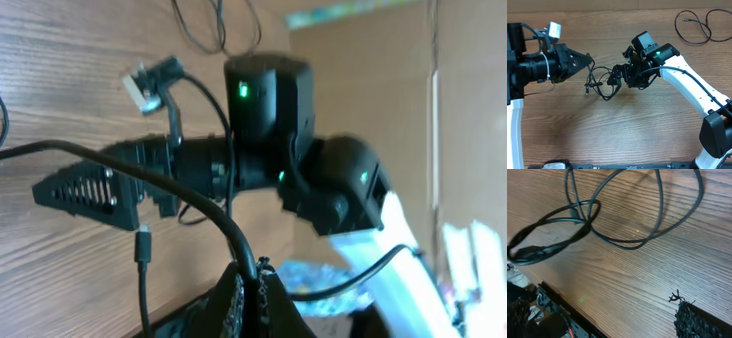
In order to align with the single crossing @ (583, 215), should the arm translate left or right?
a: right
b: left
b
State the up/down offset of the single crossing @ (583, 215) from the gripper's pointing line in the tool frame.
1.4 cm up.
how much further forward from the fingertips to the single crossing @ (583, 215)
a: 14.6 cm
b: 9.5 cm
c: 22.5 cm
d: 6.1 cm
c
